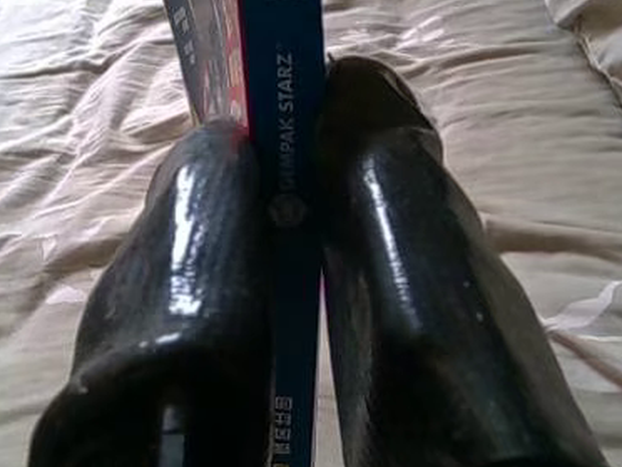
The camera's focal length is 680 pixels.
I'm trying to figure out how much farther back pixel (532, 2) is than pixel (2, 189). Any idea? Report lengths in centimeters. Tell me briefly.
By about 7.5 cm.

At what distance from the camera does pixel (487, 191) appear? Report lengths in centimeters. Tell me briefly.
It's 42.0 cm away.

Looking at this photo, what's the depth of pixel (373, 52)? Report lengths in centimeters. Tell me briefly.
It's roughly 54.7 cm from the lens.

